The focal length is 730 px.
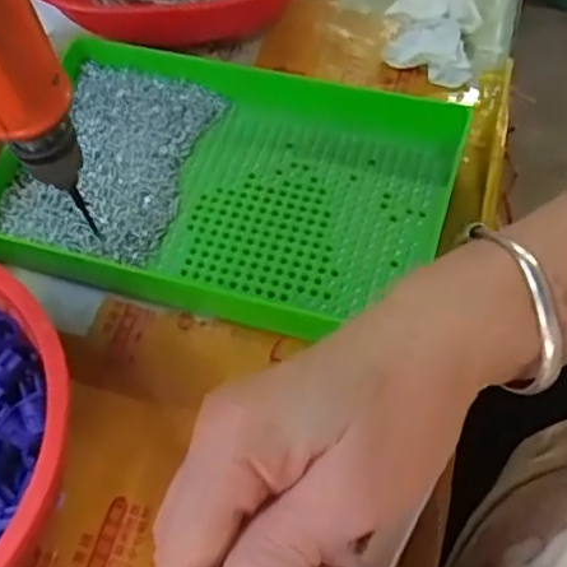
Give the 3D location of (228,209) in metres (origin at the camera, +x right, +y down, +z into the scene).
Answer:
(-0.030, -0.041, 0.406)

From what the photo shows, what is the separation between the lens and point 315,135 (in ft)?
1.408

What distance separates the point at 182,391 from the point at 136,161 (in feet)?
0.449

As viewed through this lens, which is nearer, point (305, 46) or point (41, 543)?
point (41, 543)

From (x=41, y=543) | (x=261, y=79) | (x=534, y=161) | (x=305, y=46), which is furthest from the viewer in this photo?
(x=534, y=161)

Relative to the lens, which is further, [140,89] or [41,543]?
[140,89]

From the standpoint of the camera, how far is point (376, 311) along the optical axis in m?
0.248

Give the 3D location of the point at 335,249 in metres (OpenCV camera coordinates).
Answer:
(0.028, -0.018, 0.391)

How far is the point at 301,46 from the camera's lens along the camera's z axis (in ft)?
1.582

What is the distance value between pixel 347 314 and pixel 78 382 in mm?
141

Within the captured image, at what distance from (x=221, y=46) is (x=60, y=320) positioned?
216 millimetres

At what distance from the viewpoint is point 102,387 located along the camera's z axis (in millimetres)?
369

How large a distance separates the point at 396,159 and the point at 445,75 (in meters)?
0.081

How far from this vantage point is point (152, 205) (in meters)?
0.403

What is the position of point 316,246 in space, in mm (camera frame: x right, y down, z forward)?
(18, -20, 392)

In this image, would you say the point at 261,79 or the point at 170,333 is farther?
the point at 261,79

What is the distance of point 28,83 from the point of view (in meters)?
0.236

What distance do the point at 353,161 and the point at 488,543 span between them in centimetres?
21.4

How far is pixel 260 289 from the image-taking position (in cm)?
38.2

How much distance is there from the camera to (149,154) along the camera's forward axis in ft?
1.368

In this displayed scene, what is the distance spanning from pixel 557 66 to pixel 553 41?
0.168ft

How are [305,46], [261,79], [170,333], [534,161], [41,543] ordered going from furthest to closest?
[534,161] > [305,46] > [261,79] > [170,333] > [41,543]

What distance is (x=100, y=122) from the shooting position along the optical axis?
1.395 ft
